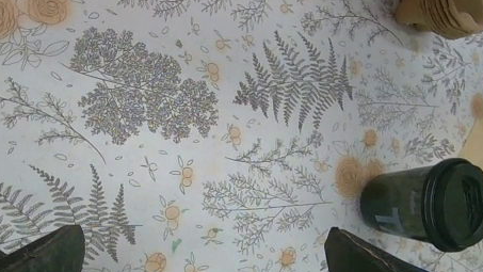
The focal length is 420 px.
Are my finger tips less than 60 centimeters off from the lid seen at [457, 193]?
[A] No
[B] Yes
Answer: [B] Yes
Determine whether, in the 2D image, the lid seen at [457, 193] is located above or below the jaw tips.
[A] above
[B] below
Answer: [A] above
